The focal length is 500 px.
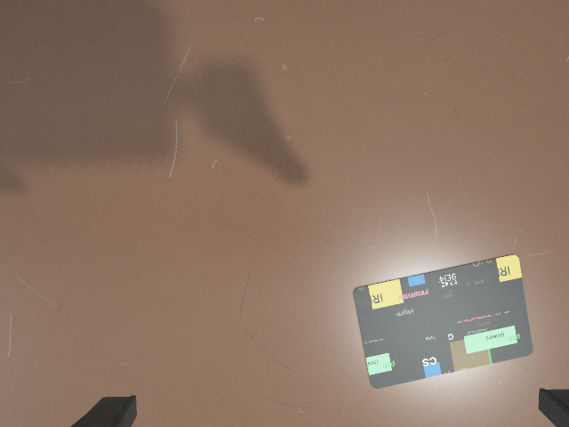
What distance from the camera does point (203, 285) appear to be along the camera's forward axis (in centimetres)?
24.7

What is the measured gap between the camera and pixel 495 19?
0.793 ft

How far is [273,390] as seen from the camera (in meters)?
0.254

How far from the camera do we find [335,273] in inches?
9.84

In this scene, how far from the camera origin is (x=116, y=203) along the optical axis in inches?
9.49

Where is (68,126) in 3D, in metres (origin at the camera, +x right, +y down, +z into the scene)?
(-0.103, -0.041, 0.237)

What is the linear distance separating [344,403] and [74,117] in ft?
0.638

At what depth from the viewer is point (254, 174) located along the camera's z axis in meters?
0.243

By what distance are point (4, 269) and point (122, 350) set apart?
0.227 feet

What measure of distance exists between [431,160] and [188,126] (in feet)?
0.395

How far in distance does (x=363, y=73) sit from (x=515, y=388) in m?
0.180

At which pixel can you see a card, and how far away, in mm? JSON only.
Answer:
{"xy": [444, 321], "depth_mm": 254}

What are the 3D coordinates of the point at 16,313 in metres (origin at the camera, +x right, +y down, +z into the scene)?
(-0.131, 0.049, 0.244)

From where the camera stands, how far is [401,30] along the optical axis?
9.45 inches

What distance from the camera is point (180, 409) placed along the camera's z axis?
25.3 cm
